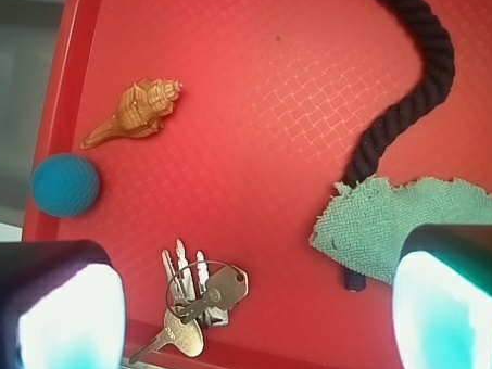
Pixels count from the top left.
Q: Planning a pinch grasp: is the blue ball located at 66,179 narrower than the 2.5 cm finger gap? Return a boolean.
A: false
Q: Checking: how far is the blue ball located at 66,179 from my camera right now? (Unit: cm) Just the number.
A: 22.4
